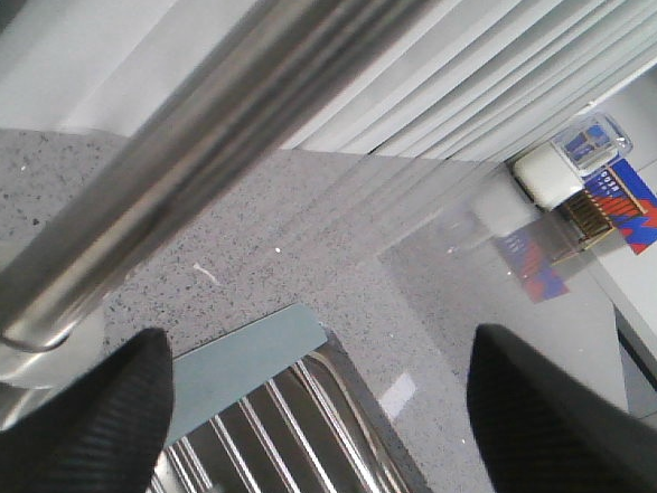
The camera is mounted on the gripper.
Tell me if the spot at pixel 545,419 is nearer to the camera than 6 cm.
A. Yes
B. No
B
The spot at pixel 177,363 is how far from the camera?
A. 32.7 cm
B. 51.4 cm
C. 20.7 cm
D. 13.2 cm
A
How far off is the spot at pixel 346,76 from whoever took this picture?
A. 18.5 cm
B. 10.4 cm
B
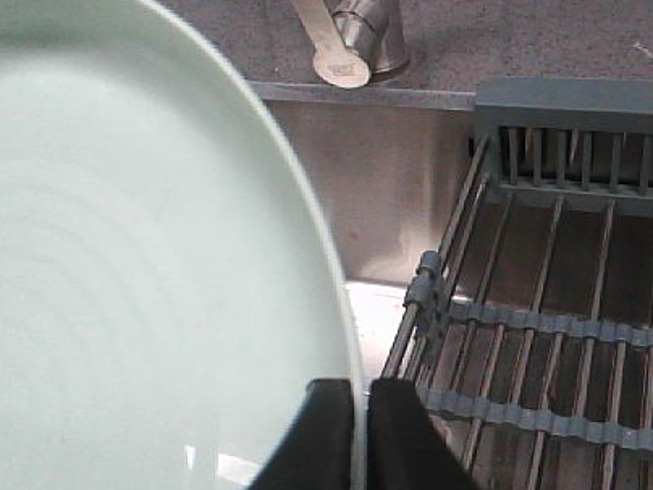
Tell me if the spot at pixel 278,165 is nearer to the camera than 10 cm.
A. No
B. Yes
A
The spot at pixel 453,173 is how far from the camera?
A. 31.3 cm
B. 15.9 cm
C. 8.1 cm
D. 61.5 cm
D
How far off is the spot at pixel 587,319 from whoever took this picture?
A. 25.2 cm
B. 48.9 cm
B
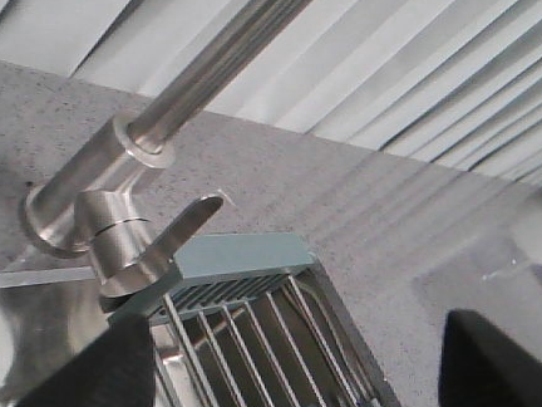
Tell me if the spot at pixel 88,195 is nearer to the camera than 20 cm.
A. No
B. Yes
A
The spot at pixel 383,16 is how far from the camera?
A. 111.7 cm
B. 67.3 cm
B
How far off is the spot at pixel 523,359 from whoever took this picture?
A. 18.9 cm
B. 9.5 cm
B
